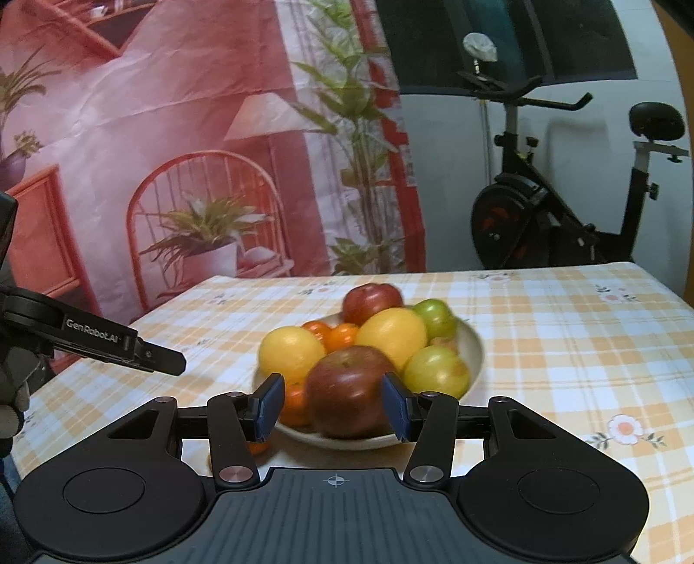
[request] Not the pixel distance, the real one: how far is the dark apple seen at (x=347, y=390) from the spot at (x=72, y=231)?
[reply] 29.7 inches.
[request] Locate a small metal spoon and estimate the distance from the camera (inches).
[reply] Not in frame.
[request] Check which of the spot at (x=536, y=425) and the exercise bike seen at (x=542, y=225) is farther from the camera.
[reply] The exercise bike seen at (x=542, y=225).
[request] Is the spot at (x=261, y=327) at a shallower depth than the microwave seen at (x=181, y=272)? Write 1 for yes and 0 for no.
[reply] Not in the image.
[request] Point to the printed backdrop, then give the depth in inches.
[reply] (x=173, y=130), 24.6 inches
